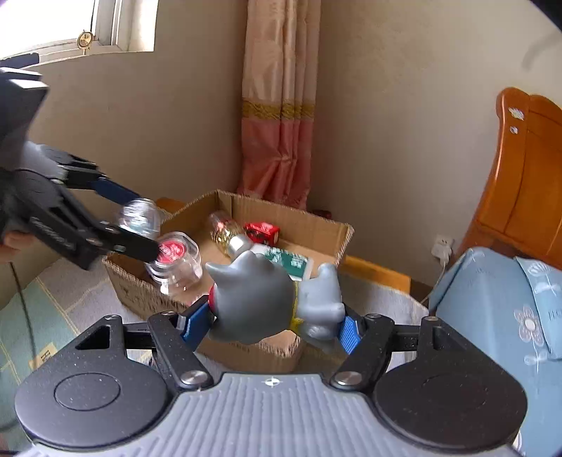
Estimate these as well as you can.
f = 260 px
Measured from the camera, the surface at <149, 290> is 252mm away.
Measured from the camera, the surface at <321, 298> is 120mm away.
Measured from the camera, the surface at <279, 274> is 125mm away.
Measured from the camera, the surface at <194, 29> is 511mm away.
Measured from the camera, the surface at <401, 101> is 819mm away.
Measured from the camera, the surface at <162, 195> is 679mm away.
